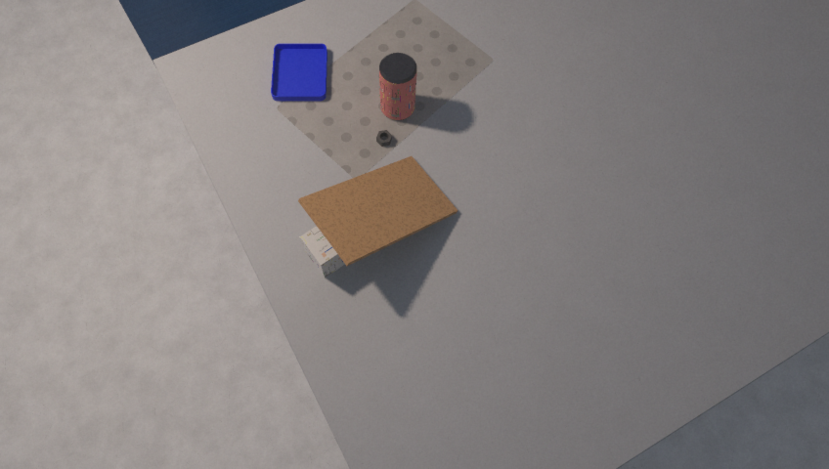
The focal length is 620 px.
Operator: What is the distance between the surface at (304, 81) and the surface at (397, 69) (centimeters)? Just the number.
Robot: 22.5
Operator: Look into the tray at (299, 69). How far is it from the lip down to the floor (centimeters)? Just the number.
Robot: 1.4
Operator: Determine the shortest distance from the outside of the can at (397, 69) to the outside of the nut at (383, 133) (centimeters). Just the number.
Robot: 3.0
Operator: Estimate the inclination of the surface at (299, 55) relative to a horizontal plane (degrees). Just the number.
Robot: 0
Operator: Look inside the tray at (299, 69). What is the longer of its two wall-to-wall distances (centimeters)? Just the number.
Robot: 12.1
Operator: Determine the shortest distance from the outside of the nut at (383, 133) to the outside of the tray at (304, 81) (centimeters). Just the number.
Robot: 13.1
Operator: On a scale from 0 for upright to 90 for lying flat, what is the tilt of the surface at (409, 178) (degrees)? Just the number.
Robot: 67
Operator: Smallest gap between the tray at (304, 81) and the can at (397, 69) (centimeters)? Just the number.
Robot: 10.6
